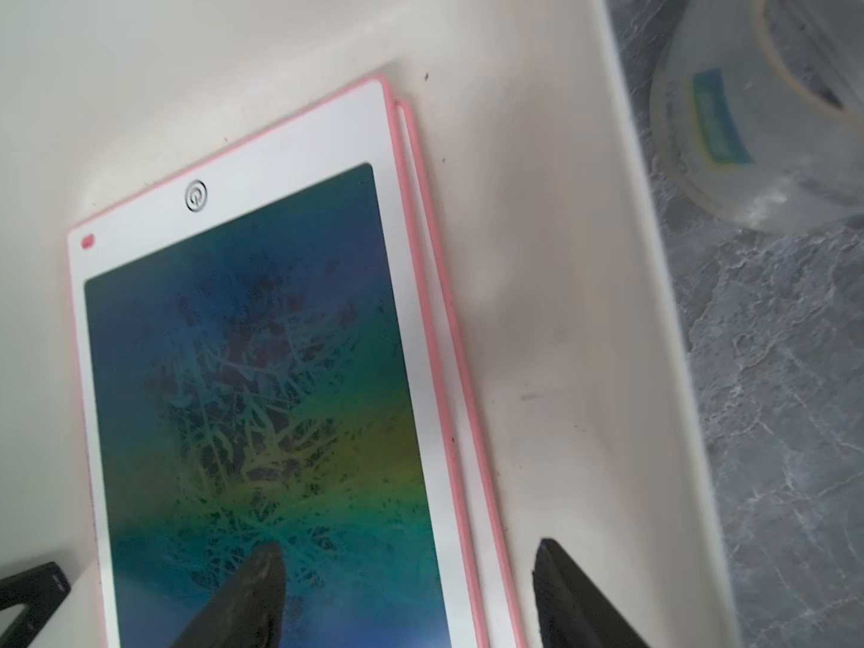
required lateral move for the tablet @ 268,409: left
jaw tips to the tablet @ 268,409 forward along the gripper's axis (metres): 0.077
